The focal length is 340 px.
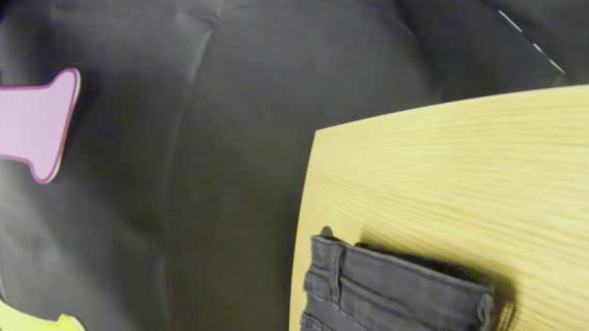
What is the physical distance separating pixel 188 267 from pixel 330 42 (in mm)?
454

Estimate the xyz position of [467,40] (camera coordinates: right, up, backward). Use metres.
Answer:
(0.302, 0.289, -0.551)

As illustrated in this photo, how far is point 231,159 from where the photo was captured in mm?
531

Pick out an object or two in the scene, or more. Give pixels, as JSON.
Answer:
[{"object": "dark grey jeans", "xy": [372, 305]}]

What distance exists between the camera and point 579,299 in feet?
0.224

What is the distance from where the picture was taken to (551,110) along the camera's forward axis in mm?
94

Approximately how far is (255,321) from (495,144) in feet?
1.805

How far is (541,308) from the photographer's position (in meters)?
0.082

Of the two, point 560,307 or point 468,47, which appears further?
point 468,47

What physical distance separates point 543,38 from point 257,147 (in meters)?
0.652

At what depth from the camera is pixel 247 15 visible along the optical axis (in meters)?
0.504

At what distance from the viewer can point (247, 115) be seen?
529 mm

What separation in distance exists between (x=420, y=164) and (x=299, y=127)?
371 mm

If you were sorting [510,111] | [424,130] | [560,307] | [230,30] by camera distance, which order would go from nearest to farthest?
[560,307] → [510,111] → [424,130] → [230,30]

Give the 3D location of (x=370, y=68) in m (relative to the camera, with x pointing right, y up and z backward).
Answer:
(0.111, 0.181, -0.525)

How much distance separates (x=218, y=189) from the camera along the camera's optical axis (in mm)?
529

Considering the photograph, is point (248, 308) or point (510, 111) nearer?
point (510, 111)

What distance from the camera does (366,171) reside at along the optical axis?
27.2 centimetres
